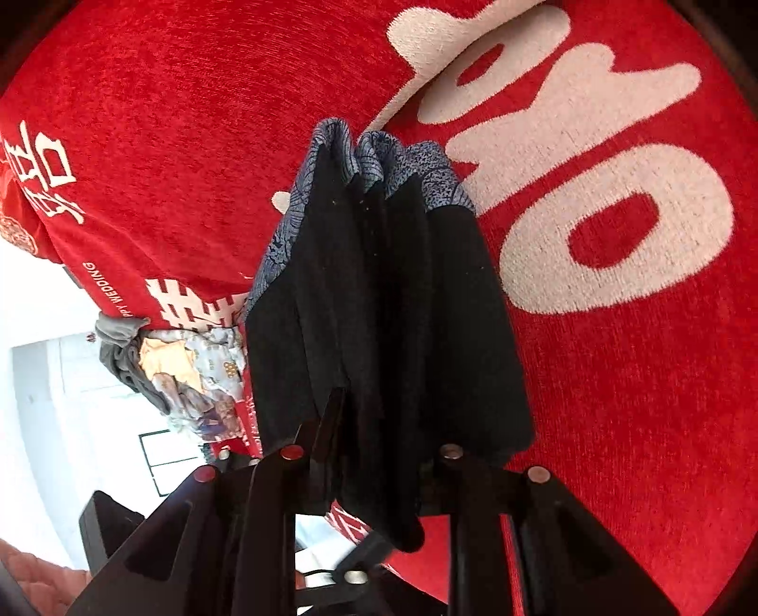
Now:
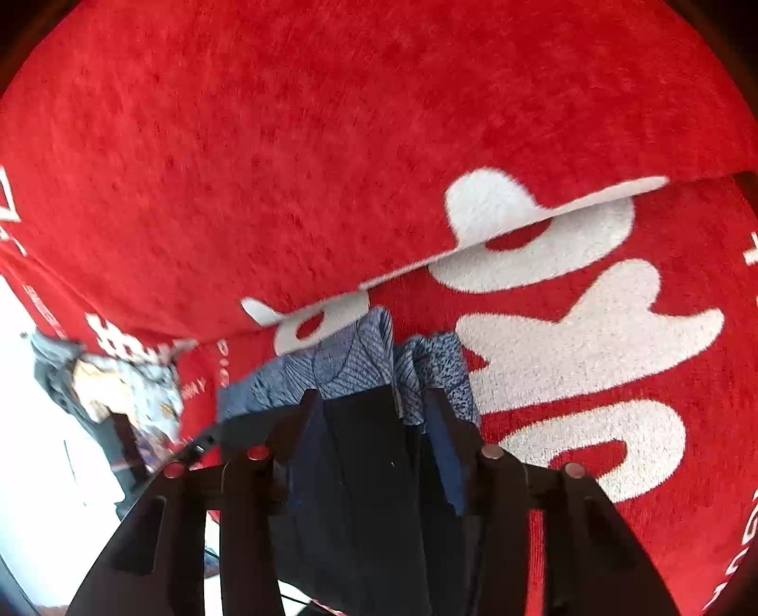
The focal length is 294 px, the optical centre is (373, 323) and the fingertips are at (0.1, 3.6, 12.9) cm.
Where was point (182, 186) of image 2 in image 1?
[207, 100]
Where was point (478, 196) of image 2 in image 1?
[409, 27]
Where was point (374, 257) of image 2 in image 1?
[356, 105]
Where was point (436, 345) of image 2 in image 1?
[414, 148]
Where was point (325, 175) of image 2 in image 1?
[303, 54]
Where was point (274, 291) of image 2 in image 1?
[292, 174]
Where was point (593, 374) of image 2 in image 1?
[578, 135]
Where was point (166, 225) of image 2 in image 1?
[199, 138]
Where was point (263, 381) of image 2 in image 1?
[279, 240]
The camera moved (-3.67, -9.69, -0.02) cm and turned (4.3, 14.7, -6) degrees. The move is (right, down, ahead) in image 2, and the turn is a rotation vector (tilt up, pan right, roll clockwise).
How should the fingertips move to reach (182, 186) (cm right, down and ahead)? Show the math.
Match in image 1: (207, 100)
Lens distortion: too large to triangulate
Estimated depth ≈ 12.2 cm
Right of the camera ≈ -10.4 cm
Down from the camera ≈ -7.4 cm
From the fingertips = (right, down, depth) − fingertips = (-10.4, -7.4, 12.2) − (0.1, 3.6, 12.9) = (-10.5, -11.0, -0.7) cm
Between the fingers? no
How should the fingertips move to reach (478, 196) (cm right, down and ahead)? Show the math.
Match in image 1: (409, 27)
Lens distortion: too large to triangulate
Estimated depth ≈ 11.5 cm
Right of the camera ≈ 4.6 cm
Down from the camera ≈ -5.6 cm
From the fingertips = (right, down, depth) − fingertips = (4.6, -5.6, 11.5) − (0.1, 3.6, 12.9) = (4.5, -9.2, -1.4) cm
Between the fingers? no
